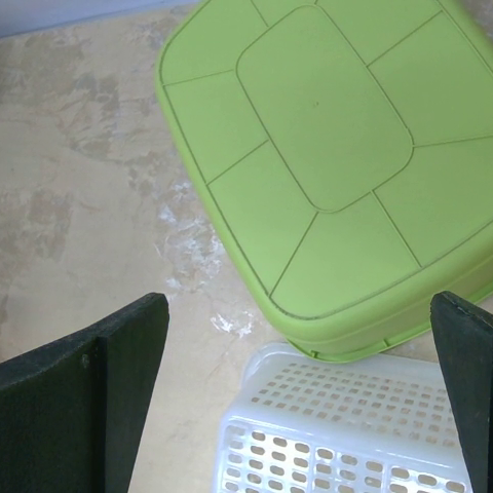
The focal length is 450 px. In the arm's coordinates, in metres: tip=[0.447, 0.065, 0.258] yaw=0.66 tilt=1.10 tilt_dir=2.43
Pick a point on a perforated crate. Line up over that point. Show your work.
Perforated crate: at (335, 428)
Going straight down, the gripper lands at: (389, 313)
Gap right in the image: about -0.035 m
Gap up in the image: about -0.074 m
Image right, in the arm's axes = (cos(yaw), sin(yaw)) = (cos(0.66), sin(0.66)) = (0.790, 0.613)
Image up, in the arm's axes = (-sin(yaw), cos(yaw)) = (-0.613, 0.790)
Move = gap right * image right + gap up * image up = -0.035 * (0.790, 0.613) + (-0.074) * (-0.613, 0.790) = (0.018, -0.080) m
Target = tip + move = (0.447, 0.065) + (0.018, -0.080) = (0.465, -0.015) m
Length of the move = sqrt(0.018^2 + (-0.080)^2) = 0.082 m
Lined up to begin with (within 0.02 m)? 0.082 >= 0.02, so no
